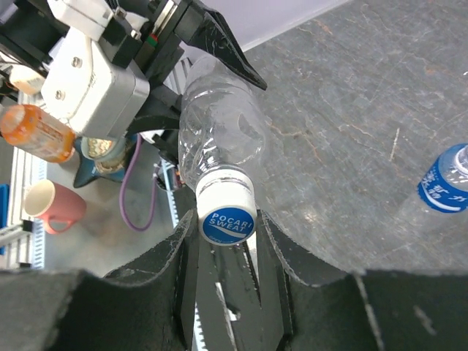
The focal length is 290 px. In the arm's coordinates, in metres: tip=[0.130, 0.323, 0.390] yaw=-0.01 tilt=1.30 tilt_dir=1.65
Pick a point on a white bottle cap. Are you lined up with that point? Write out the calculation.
White bottle cap: at (227, 208)
Going straight down, the gripper lands at: (228, 215)
Error right in the image ≈ 0.006 m
Error up in the image ≈ -0.003 m
Image right, in the arm's axes = (cos(yaw), sin(yaw)) = (cos(-0.01), sin(-0.01)) = (1.000, -0.010)
Image up, in the arm's axes = (-sin(yaw), cos(yaw)) = (0.010, 1.000)
Move = error right × image right + error up × image up = 0.006 × (1.000, -0.010) + (-0.003) × (0.010, 1.000) = (0.006, -0.003) m
New position = tip + move = (0.130, 0.323) + (0.006, -0.003) = (0.136, 0.320) m
Distance to move = √(0.006² + (-0.003)²) = 0.007 m
Lined up (within 0.02 m)? 0.007 < 0.02, so yes
